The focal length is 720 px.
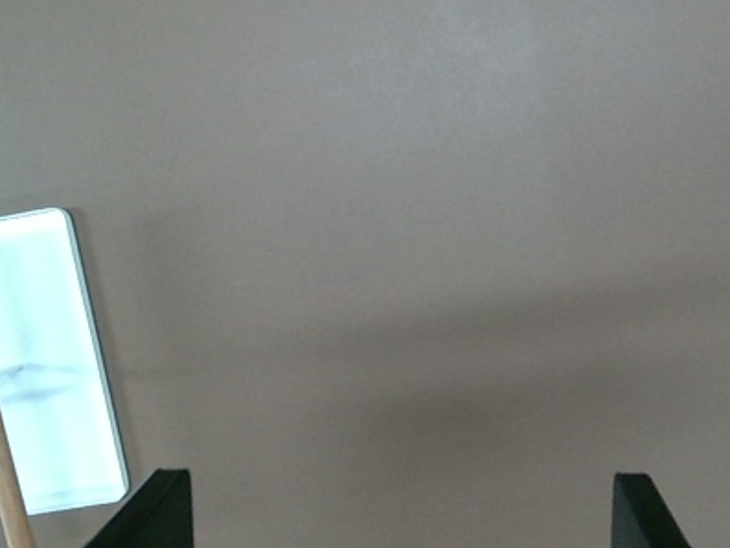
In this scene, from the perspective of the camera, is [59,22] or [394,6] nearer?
[394,6]

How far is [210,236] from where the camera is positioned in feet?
1.878

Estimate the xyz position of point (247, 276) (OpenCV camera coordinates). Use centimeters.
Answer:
(-9.0, 0.1, 57.4)

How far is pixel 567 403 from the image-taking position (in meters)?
0.550

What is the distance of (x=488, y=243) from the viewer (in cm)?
53.7

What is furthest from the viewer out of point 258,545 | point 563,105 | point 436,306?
point 258,545

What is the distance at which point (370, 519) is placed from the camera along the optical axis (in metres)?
0.595

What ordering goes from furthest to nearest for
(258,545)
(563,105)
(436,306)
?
(258,545) → (436,306) → (563,105)

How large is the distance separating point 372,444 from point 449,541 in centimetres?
10.2

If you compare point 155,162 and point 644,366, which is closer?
point 644,366

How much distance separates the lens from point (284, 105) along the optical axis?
0.543 metres

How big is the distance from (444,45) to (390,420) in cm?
29.4

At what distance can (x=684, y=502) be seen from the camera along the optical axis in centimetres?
54.9

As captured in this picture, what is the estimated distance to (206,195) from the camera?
56.7cm

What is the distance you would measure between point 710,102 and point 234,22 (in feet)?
1.182

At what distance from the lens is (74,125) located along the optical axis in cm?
57.4

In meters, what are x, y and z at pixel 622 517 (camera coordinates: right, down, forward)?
(0.051, 0.048, 0.140)

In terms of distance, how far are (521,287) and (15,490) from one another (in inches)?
15.00

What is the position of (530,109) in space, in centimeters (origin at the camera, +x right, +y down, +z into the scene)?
(12.3, -12.2, 51.3)

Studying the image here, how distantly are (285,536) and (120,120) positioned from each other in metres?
0.357

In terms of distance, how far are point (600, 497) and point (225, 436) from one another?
0.996ft

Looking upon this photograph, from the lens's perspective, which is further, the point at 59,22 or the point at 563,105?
the point at 59,22

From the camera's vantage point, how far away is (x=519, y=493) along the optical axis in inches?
22.44
